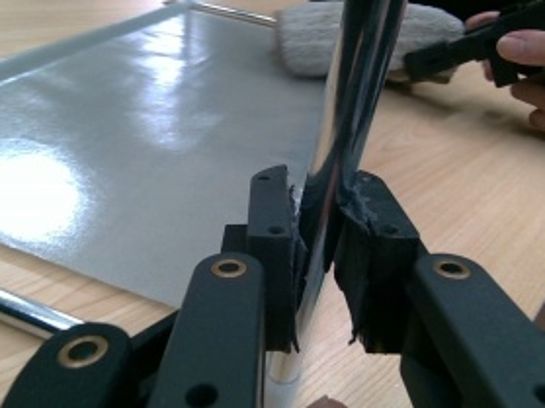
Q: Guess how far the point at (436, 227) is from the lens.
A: 24.0 cm.
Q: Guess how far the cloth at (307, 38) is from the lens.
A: 36.9 cm.
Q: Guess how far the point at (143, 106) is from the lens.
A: 30.7 cm.
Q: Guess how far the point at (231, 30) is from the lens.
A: 49.1 cm.
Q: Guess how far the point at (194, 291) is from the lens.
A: 6.8 cm.
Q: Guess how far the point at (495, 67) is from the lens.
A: 34.0 cm.
